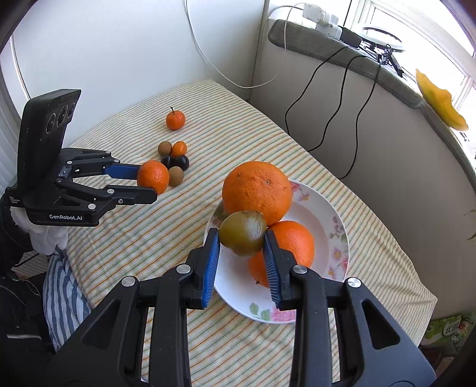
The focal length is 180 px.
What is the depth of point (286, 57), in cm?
38.6
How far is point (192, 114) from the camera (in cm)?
34.6
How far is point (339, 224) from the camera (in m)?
0.213
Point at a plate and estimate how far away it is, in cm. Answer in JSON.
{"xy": [330, 214], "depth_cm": 22.2}
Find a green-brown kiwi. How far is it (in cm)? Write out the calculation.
Location: (242, 229)
Edges: (237, 255), (246, 210)
Span in pixels = √((246 - 237)² + (255 - 210)²) = 46 px
True span ≈ 3.0 cm
Distance from the camera = focal length × true span / span in pixels = 180 × 3.0 / 46 = 11.7 cm
